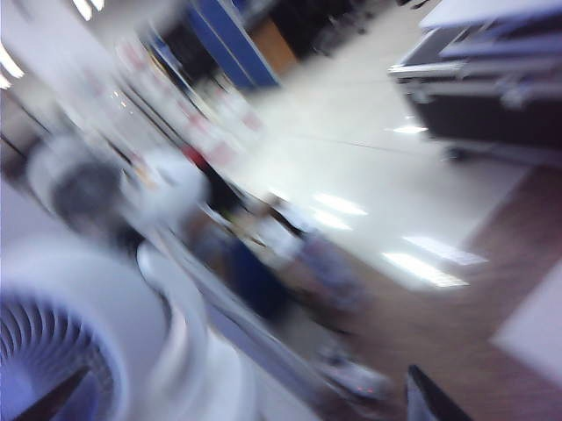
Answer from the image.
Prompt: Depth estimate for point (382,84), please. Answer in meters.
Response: 2.678 meters.

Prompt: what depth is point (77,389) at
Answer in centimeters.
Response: 8.5 centimeters.

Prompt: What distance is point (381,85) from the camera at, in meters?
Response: 2.685 meters.

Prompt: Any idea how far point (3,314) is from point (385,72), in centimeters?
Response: 286.1 centimeters.

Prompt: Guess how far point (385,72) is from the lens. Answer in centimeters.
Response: 281.2 centimeters.

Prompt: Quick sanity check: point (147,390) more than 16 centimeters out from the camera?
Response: Yes.

